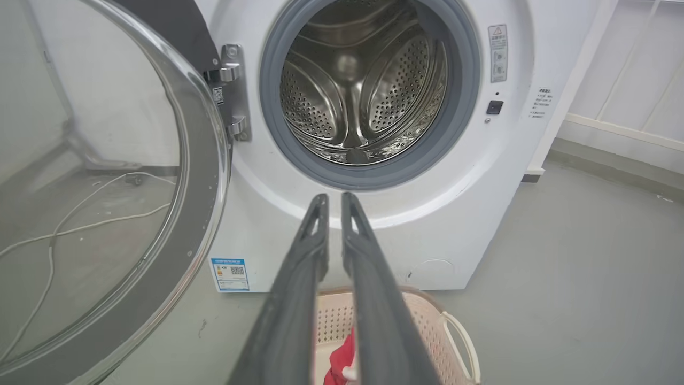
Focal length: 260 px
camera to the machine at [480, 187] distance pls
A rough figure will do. approx. 485 millimeters
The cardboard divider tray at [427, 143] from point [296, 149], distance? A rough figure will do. I don't see the cardboard divider tray anywhere in the frame.
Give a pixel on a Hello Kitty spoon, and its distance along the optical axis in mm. I can't tell, because I don't see any Hello Kitty spoon.
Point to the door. [177, 32]
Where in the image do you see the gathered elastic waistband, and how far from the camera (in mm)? This photo doesn't show any gathered elastic waistband.
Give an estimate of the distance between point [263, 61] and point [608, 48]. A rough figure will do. approx. 1830 millimeters
